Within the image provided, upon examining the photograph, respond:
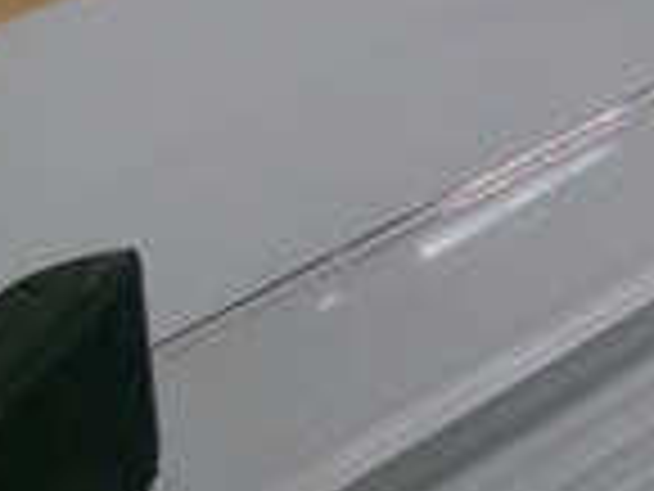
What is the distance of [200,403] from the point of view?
0.254m

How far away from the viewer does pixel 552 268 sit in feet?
0.846

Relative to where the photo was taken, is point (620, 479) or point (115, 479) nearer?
point (115, 479)

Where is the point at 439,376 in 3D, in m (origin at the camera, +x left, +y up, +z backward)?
(-0.029, -0.033, -0.245)

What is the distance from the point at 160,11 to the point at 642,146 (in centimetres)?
17.8

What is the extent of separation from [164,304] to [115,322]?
0.190 m

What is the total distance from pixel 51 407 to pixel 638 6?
282 millimetres

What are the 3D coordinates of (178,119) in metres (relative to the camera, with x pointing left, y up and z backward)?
(0.046, 0.040, -0.320)

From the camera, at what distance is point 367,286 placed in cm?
26.7

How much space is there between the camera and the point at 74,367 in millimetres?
82

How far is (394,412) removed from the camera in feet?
0.791

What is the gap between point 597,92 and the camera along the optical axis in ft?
0.965

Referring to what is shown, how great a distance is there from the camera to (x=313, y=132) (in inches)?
12.03

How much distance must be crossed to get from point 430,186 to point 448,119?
2.7 centimetres

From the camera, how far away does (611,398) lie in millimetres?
232

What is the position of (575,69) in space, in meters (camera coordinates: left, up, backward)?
(-0.079, 0.056, -0.302)

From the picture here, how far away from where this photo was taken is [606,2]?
31.9cm

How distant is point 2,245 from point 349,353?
4.46 inches
